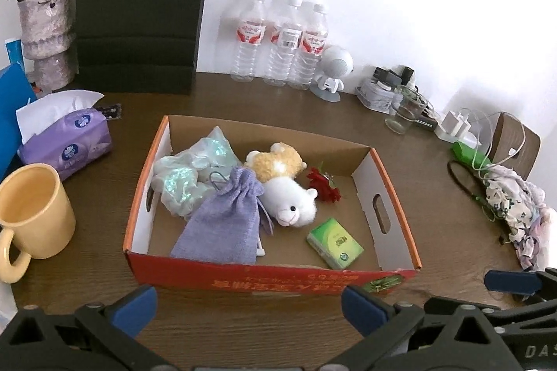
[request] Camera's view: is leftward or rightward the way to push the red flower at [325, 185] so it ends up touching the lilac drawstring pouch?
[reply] Leftward
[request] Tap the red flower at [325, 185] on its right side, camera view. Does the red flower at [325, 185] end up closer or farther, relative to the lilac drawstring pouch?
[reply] Closer
